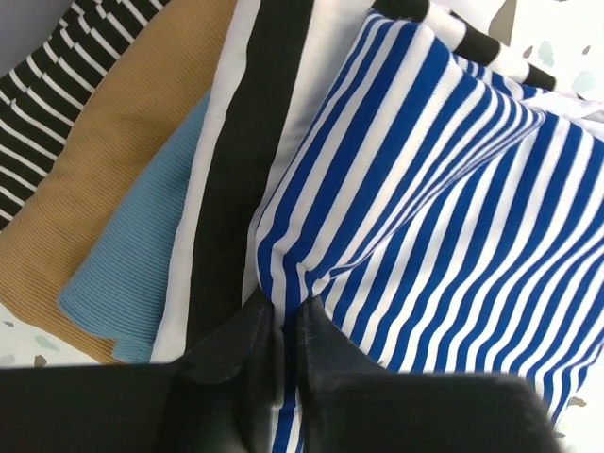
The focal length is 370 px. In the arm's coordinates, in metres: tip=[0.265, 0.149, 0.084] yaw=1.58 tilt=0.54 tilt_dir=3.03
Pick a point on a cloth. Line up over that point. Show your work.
Cloth: pixel (147, 93)
Where the gripper would land: (287, 290)
Offset right in the picture: about -0.056 m
Offset up in the picture: about 0.076 m
Picture right, in the arm's axes = (cos(yaw), sin(yaw)) = (cos(1.58), sin(1.58)) = (-0.009, 1.000)
Picture up, in the arm's axes = (-sin(yaw), cos(yaw)) = (-1.000, -0.009)
Move = offset right * picture right + offset up * picture up = -0.056 * (-0.009, 1.000) + 0.076 * (-1.000, -0.009) = (-0.075, -0.057) m
Target = tip + move = (0.265, 0.149) + (-0.075, -0.057) = (0.190, 0.092) m
Distance to move = sqrt((-0.075)^2 + (-0.057)^2) = 0.094 m
Lined up before moving (within 0.02 m)? 0.094 >= 0.02, so no
